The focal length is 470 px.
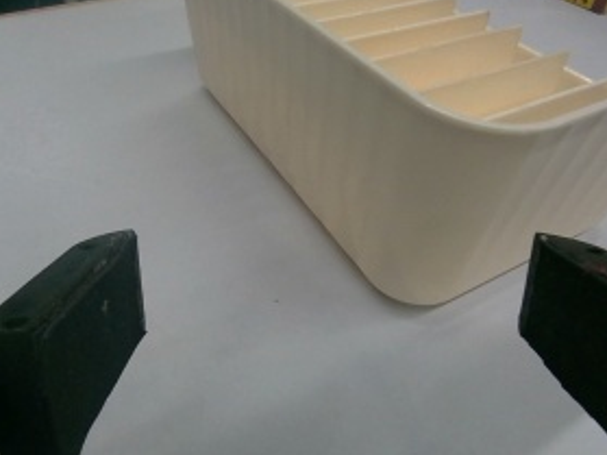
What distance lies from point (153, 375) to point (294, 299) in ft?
0.193

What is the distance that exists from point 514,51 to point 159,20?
26.1 centimetres

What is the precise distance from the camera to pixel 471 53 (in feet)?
0.719

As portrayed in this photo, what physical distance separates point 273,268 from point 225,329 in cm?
3.4

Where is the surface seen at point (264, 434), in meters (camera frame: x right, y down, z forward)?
(-0.012, 0.065, 0.147)

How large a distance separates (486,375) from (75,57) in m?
0.312

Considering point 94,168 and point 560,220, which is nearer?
point 560,220

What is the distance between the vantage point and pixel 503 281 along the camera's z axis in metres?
0.197

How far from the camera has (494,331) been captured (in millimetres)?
179

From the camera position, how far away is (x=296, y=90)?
176 mm

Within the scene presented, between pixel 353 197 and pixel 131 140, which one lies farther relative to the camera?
pixel 131 140

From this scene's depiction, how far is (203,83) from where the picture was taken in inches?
11.63

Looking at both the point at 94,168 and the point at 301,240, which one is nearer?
the point at 301,240

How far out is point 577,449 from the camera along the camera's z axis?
0.150 m

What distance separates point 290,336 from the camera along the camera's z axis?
0.564 feet

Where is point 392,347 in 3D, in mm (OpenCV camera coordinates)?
(32, 44, 172)

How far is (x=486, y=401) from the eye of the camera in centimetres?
15.9

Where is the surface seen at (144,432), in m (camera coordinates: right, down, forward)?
(-0.050, 0.064, 0.144)

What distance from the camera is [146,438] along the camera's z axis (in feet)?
0.470

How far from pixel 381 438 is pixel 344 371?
0.025m

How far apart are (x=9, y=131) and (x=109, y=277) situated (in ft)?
0.720

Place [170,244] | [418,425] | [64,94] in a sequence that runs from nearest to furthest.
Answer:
[418,425] → [170,244] → [64,94]

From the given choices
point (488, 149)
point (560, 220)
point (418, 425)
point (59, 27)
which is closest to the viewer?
point (488, 149)
